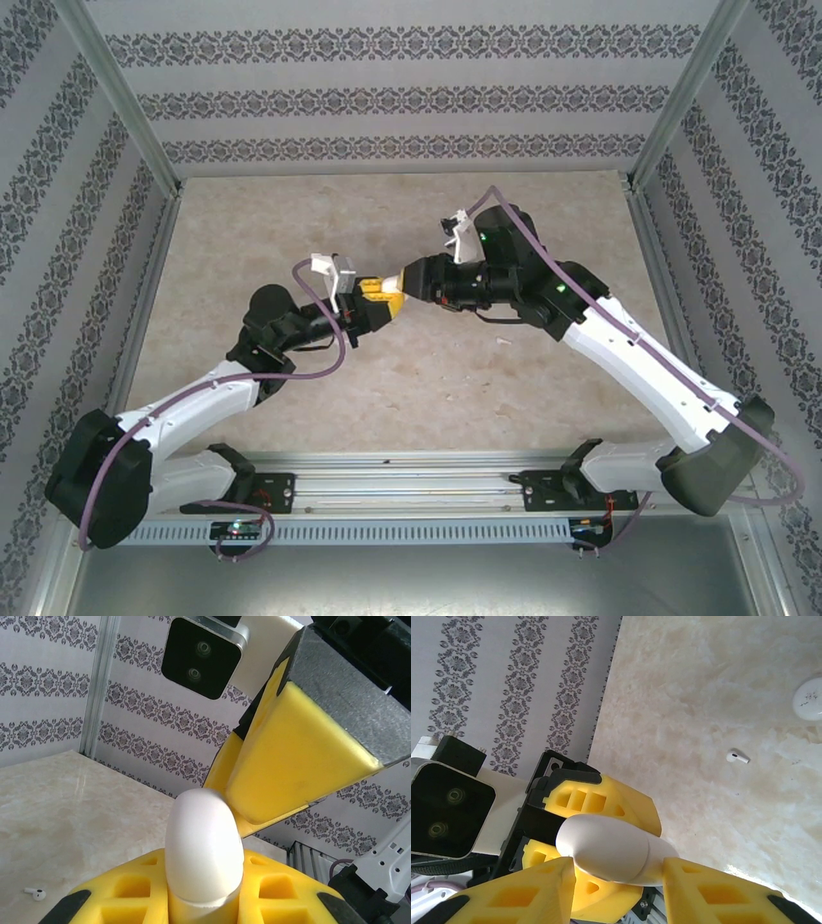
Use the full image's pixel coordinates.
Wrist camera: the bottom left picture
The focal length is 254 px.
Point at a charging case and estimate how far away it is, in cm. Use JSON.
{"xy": [204, 850], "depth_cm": 6.1}
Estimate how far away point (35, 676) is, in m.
0.598
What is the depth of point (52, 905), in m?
0.346
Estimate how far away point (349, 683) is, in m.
0.079
